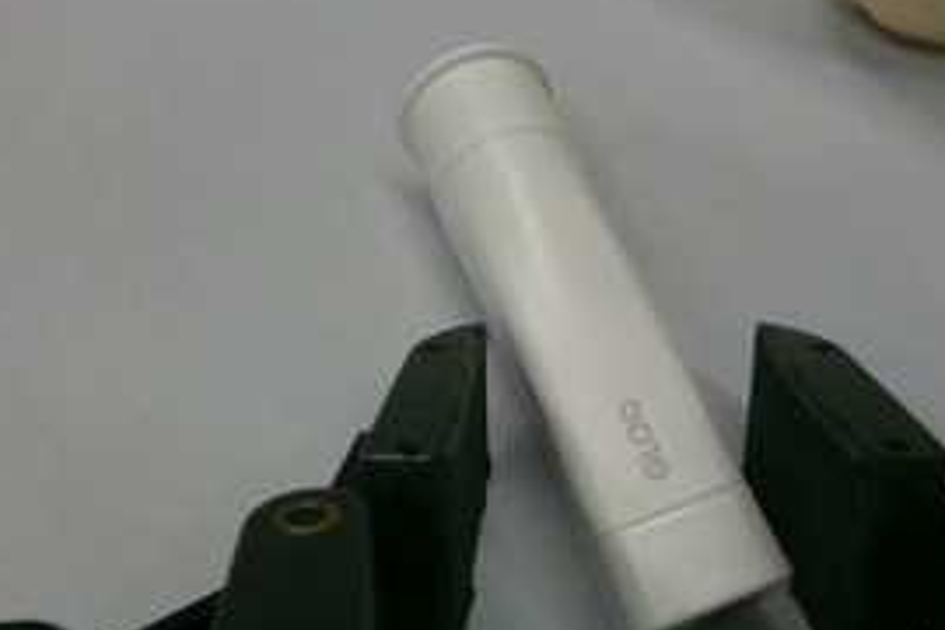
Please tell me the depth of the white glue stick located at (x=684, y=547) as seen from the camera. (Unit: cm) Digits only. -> 8
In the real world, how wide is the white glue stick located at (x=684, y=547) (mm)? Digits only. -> 20
